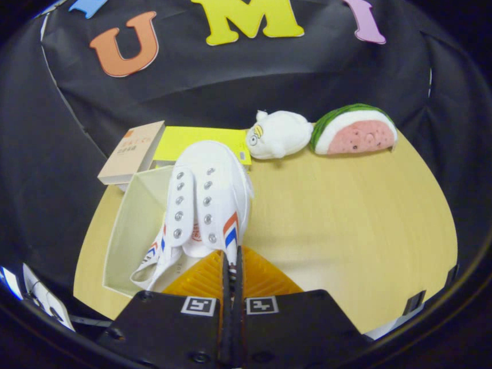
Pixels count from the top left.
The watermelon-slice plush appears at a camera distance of 40 cm.
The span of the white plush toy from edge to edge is 17 cm.
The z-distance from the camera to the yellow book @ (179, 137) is 50 cm.
